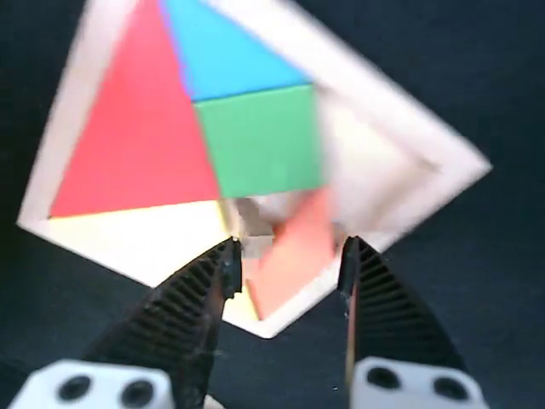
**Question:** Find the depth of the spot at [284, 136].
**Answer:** around 12.0 cm

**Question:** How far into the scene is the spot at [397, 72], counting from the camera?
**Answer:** around 11.1 cm

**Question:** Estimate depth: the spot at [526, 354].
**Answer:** around 19.0 cm

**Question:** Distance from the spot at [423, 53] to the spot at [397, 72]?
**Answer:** around 0.8 cm

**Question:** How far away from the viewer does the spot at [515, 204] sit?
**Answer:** around 13.6 cm

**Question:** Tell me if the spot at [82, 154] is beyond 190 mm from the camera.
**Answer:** no

